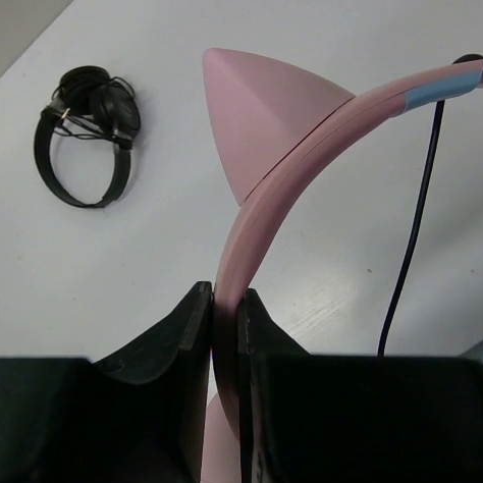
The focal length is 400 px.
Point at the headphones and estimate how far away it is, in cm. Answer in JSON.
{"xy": [91, 99], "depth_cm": 47.5}
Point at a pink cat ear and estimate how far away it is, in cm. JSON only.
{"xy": [267, 102], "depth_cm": 11.9}
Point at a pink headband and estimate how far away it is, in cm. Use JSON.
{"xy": [283, 121], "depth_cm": 11.6}
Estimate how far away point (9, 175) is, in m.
0.592
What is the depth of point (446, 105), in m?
0.402
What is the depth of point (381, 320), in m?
0.396
